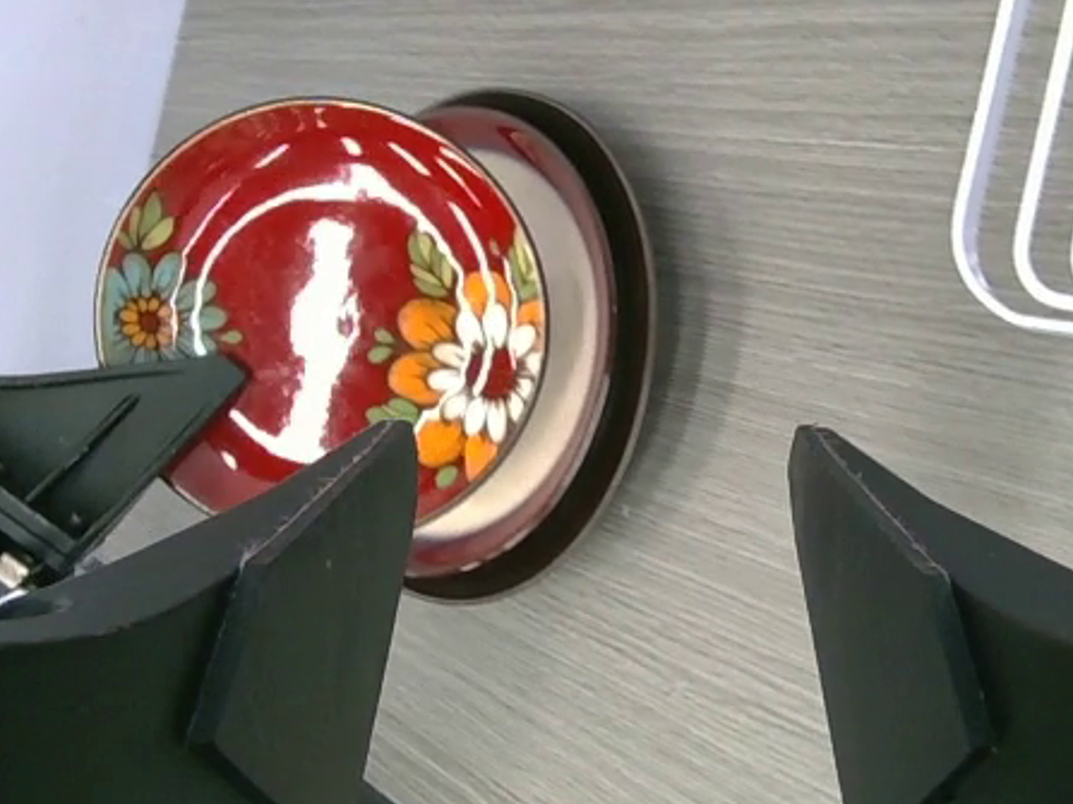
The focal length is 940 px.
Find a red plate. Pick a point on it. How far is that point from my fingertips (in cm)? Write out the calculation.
Where the fingertips would meet: at (597, 453), depth ~ 14.9 cm
Red plate: at (327, 243), depth ~ 33.0 cm
Forward = object depth - fingertip depth = 33.0 - 14.9 = 18.1 cm
Right of the fingertips ~ -9.8 cm
Down from the fingertips ~ -5.2 cm
Straight-line distance = sqrt(forward**2 + right**2 + down**2) = sqrt(18.1**2 + (-9.8)**2 + (-5.2)**2) = 21.2 cm
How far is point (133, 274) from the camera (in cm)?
32.8
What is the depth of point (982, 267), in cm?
30.5
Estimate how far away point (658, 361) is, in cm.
37.7
